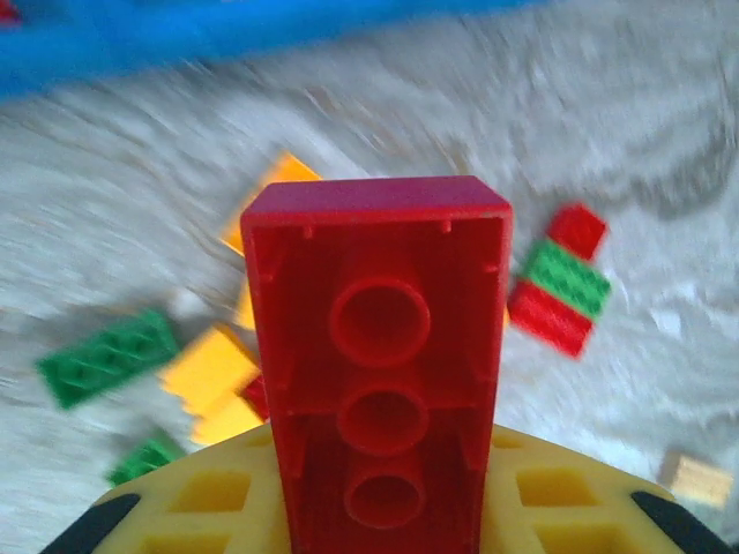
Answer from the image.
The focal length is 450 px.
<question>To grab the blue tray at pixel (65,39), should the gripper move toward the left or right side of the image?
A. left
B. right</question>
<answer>A</answer>
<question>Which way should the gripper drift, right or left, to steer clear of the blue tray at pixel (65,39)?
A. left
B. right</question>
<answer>B</answer>
